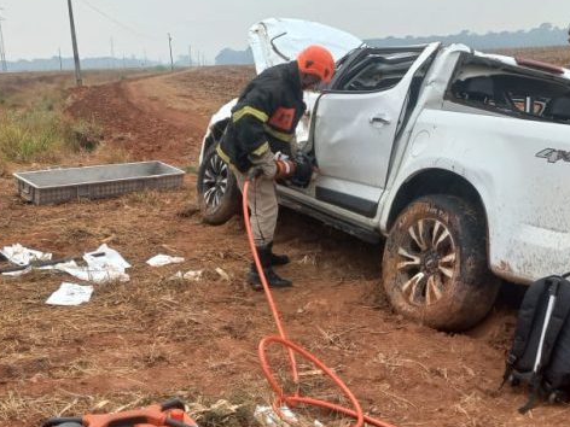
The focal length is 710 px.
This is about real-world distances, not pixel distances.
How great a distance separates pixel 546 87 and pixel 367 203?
1.67 metres

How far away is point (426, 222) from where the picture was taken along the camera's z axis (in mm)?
4456

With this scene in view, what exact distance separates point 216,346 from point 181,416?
75.7 inches

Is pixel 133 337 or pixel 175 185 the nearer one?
pixel 133 337

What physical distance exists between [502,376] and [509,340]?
0.41 metres

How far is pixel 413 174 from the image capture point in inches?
183

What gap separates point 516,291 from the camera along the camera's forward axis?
481 centimetres

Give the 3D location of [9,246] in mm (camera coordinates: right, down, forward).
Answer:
(-2451, 292, 6101)

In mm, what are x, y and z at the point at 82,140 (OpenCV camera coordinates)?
(-3974, -1437, 13687)

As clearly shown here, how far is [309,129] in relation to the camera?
5.75 meters

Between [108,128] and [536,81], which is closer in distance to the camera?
[536,81]

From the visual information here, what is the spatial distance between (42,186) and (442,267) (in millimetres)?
5571

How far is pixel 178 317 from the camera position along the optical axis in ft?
15.1

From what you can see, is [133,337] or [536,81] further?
[536,81]

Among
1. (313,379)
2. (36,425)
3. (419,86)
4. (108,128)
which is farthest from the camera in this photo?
(108,128)

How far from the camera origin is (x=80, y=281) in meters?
5.31

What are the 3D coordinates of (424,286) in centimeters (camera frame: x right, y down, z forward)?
(86, 46, 448)

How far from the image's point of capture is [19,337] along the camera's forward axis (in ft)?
13.6

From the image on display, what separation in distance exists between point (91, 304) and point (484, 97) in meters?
3.17

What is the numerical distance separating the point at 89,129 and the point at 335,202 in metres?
10.5

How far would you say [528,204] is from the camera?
12.5ft

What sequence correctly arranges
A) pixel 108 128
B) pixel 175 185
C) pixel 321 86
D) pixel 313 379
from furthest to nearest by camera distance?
pixel 108 128, pixel 175 185, pixel 321 86, pixel 313 379

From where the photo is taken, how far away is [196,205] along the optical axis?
25.9ft
